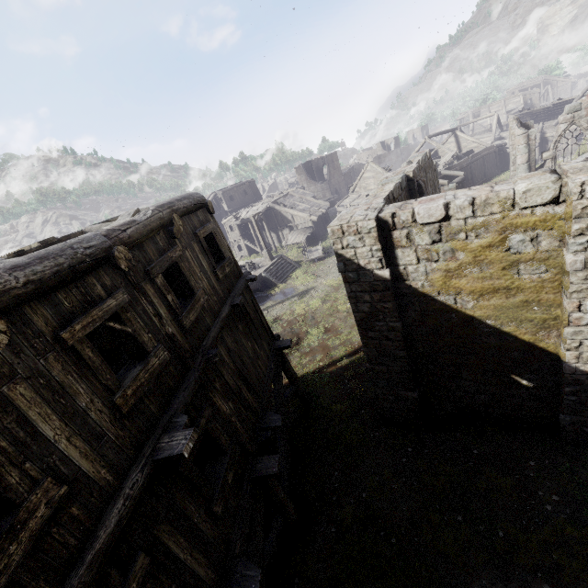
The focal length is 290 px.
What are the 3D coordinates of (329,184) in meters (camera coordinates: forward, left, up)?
(51.97, -6.25, 19.41)

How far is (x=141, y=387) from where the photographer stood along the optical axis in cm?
450

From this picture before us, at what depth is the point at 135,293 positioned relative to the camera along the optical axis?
5.09m

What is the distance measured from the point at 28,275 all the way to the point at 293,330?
658 inches

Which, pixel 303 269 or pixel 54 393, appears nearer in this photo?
pixel 54 393

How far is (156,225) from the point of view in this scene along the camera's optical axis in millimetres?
6086

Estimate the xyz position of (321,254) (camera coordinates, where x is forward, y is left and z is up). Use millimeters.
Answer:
(28828, -2658, 3829)

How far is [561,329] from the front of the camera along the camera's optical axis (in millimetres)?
6316

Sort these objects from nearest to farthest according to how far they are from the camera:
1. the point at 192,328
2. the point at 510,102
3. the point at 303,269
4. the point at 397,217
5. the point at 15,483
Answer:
the point at 15,483, the point at 192,328, the point at 397,217, the point at 303,269, the point at 510,102

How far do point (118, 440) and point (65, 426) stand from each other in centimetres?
74

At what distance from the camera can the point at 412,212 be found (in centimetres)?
673

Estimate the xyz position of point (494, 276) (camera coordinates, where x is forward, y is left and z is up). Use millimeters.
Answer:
(6551, -4473, 399)

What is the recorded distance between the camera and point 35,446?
309cm

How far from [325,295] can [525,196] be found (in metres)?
16.8

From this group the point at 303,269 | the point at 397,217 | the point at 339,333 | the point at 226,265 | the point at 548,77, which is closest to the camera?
the point at 397,217

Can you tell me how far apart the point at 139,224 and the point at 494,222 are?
711 cm

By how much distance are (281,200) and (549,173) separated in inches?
1343

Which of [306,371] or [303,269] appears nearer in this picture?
[306,371]

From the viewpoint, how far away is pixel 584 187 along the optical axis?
491 centimetres

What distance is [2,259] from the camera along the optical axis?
523cm

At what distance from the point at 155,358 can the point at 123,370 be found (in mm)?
492

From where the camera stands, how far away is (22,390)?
123 inches

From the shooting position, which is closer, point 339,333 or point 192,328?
point 192,328
